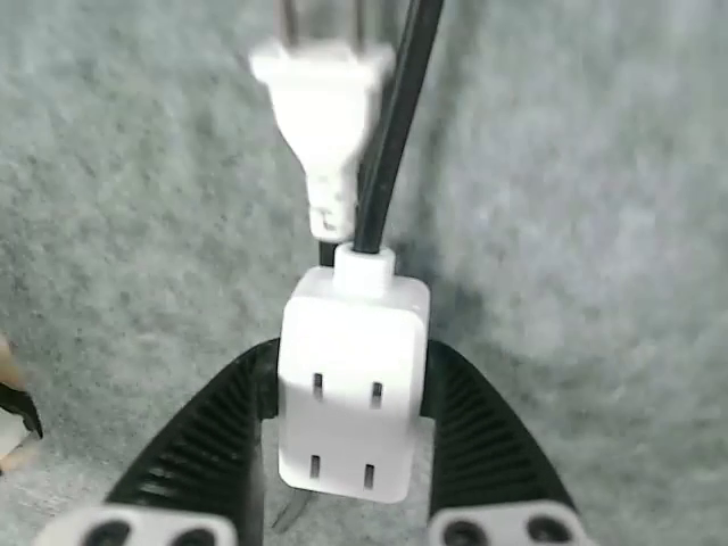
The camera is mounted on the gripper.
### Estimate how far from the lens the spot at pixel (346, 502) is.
17.1 centimetres, roughly.

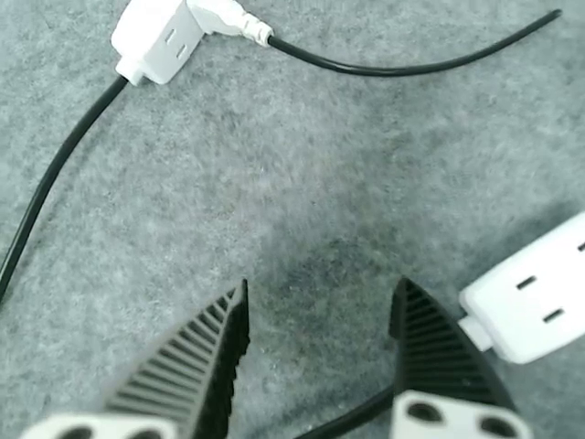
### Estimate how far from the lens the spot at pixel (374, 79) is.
17.0 centimetres, roughly.

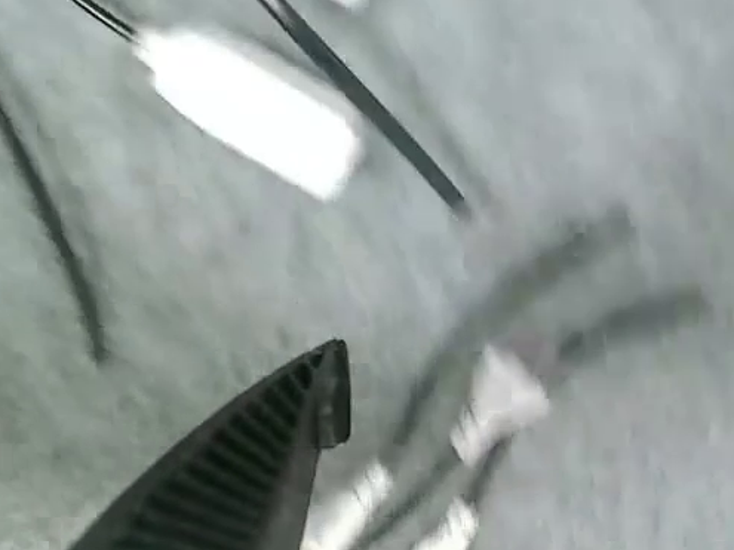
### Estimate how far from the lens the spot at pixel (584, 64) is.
20.8 centimetres, roughly.

